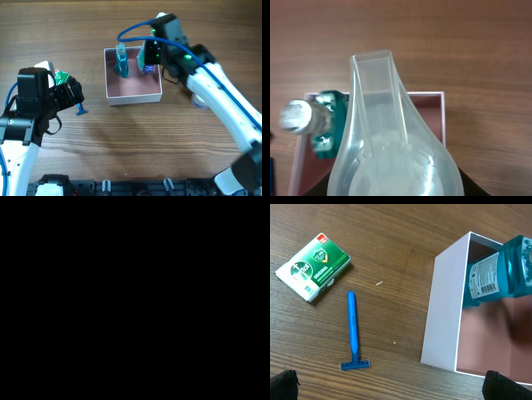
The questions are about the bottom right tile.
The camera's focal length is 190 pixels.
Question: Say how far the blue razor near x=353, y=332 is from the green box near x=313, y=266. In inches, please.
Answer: Roughly 4.1 inches in a straight line.

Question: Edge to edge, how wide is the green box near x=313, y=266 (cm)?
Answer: I'd say 5.9 centimetres.

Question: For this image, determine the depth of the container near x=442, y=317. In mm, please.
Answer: About 279 millimetres from the camera.

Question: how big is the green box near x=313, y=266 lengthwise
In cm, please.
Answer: Looks like 8.5 centimetres.

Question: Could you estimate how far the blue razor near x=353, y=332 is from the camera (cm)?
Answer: Roughly 27.6 centimetres from the viewpoint.

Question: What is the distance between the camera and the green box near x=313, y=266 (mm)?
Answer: 260 millimetres or so.

